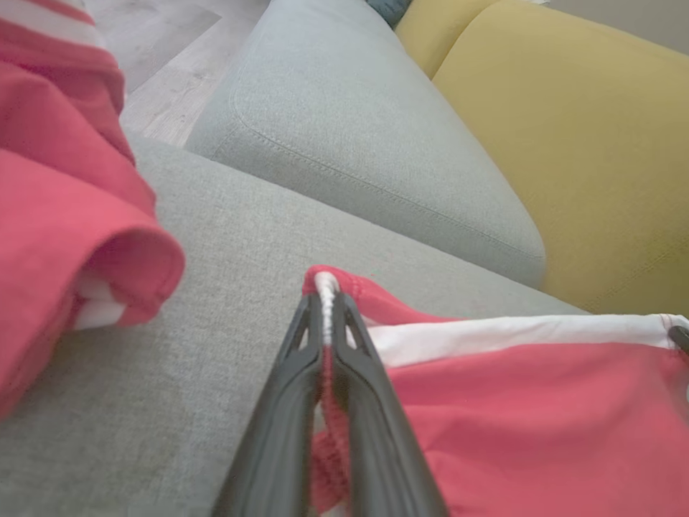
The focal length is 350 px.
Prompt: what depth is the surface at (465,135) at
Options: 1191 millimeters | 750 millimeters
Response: 750 millimeters

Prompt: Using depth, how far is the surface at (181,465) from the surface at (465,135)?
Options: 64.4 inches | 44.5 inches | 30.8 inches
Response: 30.8 inches

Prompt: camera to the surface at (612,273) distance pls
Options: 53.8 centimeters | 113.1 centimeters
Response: 53.8 centimeters

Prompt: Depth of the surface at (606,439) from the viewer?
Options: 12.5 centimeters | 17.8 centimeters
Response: 17.8 centimeters

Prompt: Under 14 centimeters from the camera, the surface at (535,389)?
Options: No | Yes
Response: No

